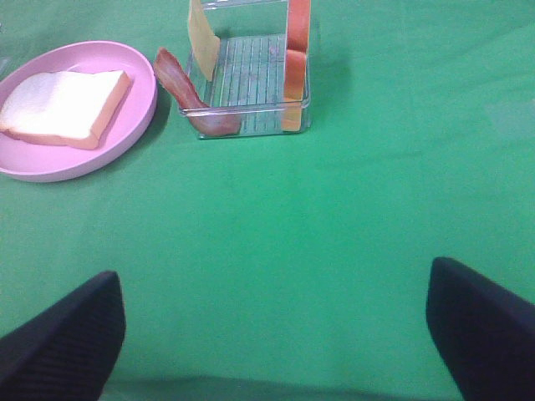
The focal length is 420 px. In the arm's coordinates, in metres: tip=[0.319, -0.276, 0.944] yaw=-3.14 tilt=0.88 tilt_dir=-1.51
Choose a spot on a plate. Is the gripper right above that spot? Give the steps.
Plate: pixel (27, 162)
Spot straight below the gripper: (280, 372)
Offset right in the image ≈ -0.263 m
Offset up in the image ≈ 0.208 m
Image right, in the arm's axes = (cos(yaw), sin(yaw)) = (cos(-3.14), sin(-3.14)) = (-1.000, -0.002)
Image up, in the arm's axes = (-sin(yaw), cos(yaw)) = (0.002, -1.000)
Move = offset right × image right + offset up × image up = -0.263 × (-1.000, -0.002) + 0.208 × (0.002, -1.000) = (0.263, -0.207) m
Goal = tip + move = (0.319, -0.276) + (0.263, -0.207) = (0.582, -0.483) m
Length of the move = √(0.263² + (-0.207)²) = 0.335 m
Lined up (within 0.02 m)? 0.335 ≥ 0.02, so no
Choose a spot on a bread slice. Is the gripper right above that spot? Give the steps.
Bread slice: pixel (63, 108)
Spot straight below the gripper: (280, 372)
Offset right in the image ≈ -0.225 m
Offset up in the image ≈ 0.259 m
Image right, in the arm's axes = (cos(yaw), sin(yaw)) = (cos(-3.14), sin(-3.14)) = (-1.000, -0.002)
Image up, in the arm's axes = (-sin(yaw), cos(yaw)) = (0.002, -1.000)
Move = offset right × image right + offset up × image up = -0.225 × (-1.000, -0.002) + 0.259 × (0.002, -1.000) = (0.226, -0.259) m
Goal = tip + move = (0.319, -0.276) + (0.226, -0.259) = (0.545, -0.535) m
Length of the move = √(0.226² + (-0.259)²) = 0.344 m
Lined up (within 0.02 m)? 0.344 ≥ 0.02, so no
